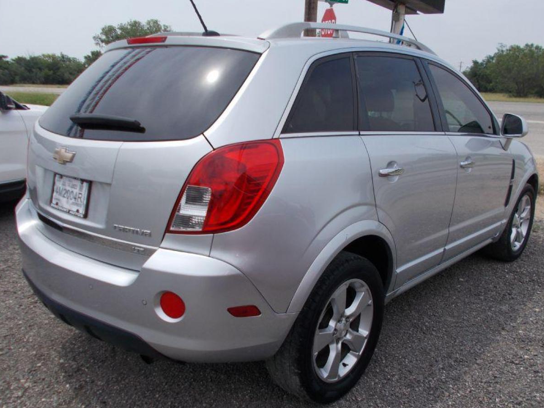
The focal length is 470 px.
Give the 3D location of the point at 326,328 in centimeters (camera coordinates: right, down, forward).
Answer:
(26, 60, 224)

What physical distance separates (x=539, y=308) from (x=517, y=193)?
1066 millimetres

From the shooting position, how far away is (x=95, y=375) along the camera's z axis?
8.06 ft

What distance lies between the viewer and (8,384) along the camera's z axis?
2.36 meters

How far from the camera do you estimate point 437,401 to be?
2.35 m

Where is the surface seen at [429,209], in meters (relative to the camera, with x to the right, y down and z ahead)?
(0.95, 0.03, 2.80)

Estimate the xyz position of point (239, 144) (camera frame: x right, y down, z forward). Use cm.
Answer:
(-13, -23, 183)

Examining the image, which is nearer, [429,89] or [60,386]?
[60,386]

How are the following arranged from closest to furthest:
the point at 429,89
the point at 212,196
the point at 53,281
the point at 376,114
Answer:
1. the point at 212,196
2. the point at 53,281
3. the point at 376,114
4. the point at 429,89

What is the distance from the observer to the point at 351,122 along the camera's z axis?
7.74 feet

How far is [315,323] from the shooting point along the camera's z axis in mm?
2078

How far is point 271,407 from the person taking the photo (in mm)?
2279

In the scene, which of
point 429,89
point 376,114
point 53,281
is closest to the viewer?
point 53,281

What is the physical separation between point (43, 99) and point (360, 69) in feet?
62.7

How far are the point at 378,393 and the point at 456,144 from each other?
1.66 metres

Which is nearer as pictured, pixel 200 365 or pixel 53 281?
pixel 53 281

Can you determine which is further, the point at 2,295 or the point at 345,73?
the point at 2,295

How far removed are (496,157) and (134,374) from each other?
9.67ft

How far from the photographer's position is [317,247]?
200cm

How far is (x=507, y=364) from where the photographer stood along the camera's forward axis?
2700 mm

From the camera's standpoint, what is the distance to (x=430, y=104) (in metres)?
3.01

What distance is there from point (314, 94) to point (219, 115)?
533 mm

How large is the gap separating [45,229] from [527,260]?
4142 millimetres
